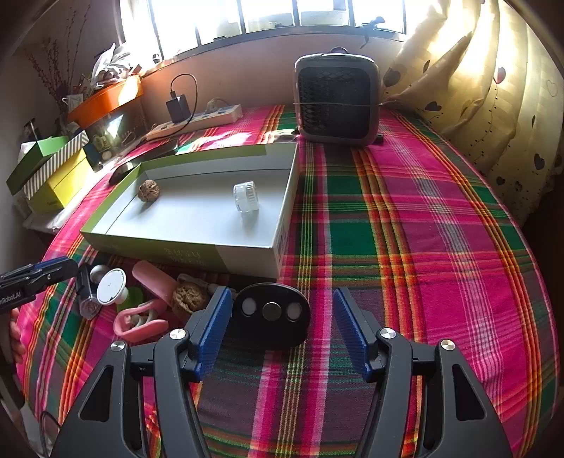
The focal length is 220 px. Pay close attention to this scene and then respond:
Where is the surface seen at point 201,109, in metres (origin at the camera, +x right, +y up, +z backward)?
(-0.239, 0.382, -0.543)

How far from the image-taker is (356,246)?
165mm

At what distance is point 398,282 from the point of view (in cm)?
13.8

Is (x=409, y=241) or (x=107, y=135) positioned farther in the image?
(x=107, y=135)

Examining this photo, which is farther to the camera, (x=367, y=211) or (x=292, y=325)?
(x=367, y=211)

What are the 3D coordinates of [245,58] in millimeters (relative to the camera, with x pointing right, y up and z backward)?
(-93, 466, -422)

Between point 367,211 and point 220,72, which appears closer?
point 367,211

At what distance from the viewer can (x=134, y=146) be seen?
509 mm

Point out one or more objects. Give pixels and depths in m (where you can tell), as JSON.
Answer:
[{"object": "walnut", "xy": [149, 190], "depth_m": 0.231}, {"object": "small clear jar", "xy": [246, 196]}, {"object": "plaid cloth", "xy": [405, 247], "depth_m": 0.157}, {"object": "open box", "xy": [247, 252], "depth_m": 0.132}]

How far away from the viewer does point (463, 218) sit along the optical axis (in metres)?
0.167

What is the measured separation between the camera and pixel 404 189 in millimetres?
206

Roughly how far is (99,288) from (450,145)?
0.528 m

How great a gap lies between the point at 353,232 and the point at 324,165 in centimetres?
11.2

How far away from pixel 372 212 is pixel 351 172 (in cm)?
7.2

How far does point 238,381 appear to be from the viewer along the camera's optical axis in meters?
0.108

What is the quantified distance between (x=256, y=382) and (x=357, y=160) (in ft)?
0.843

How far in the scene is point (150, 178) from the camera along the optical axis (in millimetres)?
286

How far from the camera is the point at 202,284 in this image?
140 millimetres
